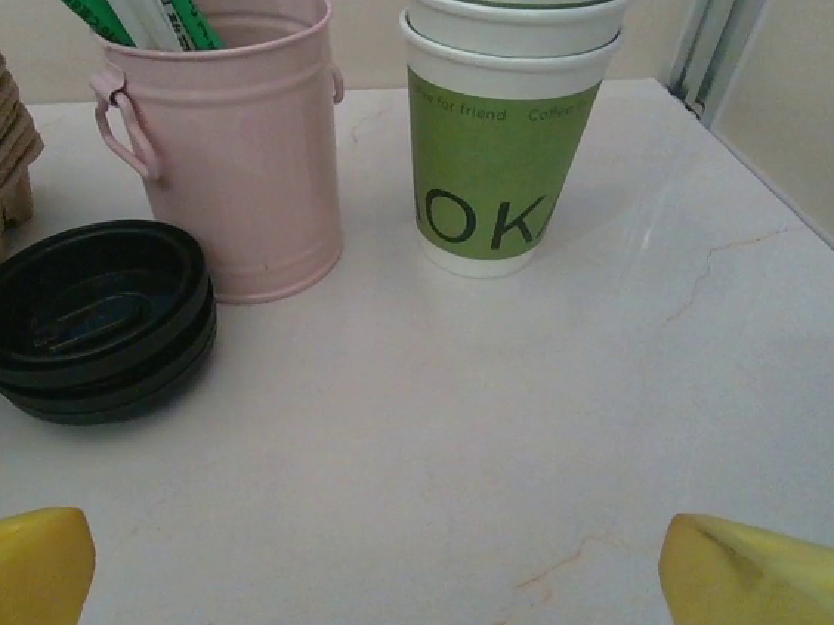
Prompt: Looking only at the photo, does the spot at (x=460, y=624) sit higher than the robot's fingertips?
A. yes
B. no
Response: B

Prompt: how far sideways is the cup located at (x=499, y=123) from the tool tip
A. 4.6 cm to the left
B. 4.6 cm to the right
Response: B

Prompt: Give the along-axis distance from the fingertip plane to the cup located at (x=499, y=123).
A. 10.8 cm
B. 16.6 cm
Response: B

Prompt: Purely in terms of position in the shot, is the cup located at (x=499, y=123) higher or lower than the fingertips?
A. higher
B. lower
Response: A

